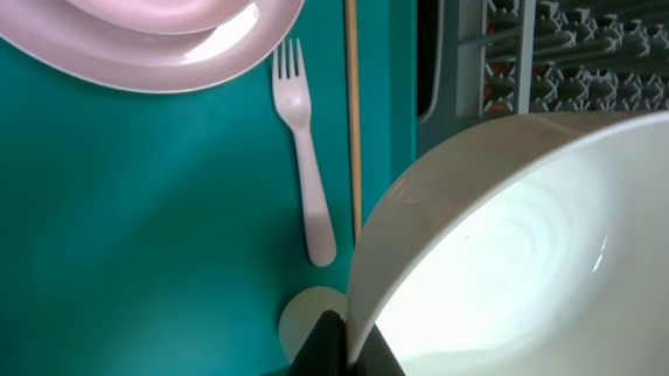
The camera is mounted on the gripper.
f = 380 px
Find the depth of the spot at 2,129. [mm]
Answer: About 193 mm.
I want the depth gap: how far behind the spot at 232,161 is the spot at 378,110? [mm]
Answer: About 46 mm.
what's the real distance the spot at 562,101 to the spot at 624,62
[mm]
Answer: About 113 mm.
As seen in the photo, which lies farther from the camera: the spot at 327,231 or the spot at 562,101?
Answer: The spot at 562,101.
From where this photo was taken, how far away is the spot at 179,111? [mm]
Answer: About 228 mm.
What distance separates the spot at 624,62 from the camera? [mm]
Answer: About 410 mm.
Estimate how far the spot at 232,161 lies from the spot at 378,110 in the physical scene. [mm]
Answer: About 117 mm.
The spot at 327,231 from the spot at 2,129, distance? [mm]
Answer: About 192 mm.
